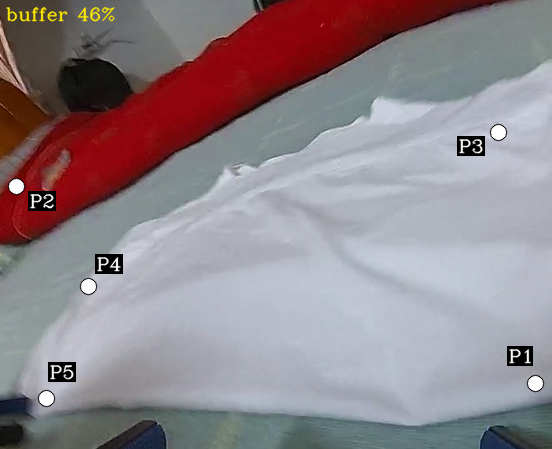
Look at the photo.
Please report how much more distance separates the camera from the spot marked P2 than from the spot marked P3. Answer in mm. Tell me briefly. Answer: The spot marked P2 is 1044 millimeters farther back.
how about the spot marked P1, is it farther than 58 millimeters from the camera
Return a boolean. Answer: True
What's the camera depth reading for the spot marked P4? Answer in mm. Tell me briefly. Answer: It's 501 millimeters away.
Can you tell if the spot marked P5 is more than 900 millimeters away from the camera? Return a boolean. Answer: False
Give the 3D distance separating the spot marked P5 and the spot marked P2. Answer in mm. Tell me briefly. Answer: Looks like 1140 millimeters.
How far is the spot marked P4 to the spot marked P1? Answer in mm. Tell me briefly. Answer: They're about 465 millimeters apart.
